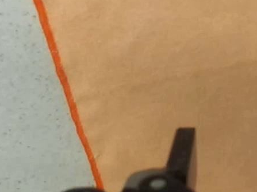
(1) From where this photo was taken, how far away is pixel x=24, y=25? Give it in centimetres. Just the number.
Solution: 33.6
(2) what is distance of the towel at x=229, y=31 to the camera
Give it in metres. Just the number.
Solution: 0.318
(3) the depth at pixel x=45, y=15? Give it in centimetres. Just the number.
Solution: 32.9
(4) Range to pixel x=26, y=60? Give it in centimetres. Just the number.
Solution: 34.8
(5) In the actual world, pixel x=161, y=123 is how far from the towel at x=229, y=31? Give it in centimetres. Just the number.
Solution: 9.5
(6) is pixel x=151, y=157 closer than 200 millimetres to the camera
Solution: no
